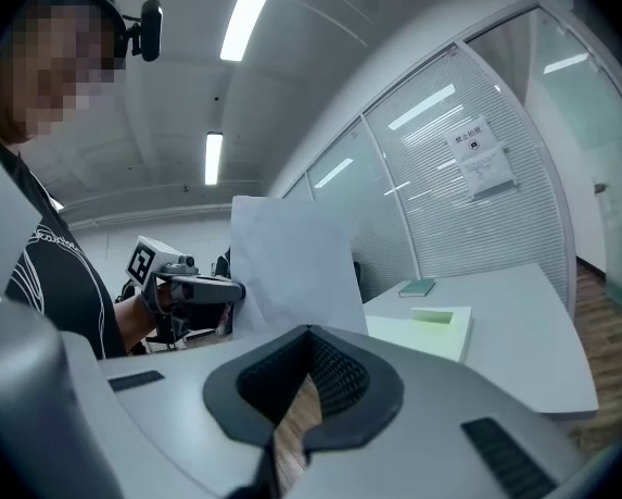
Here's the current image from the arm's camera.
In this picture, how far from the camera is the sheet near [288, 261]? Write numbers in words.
twenty-four centimetres
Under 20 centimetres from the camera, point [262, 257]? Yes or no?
no
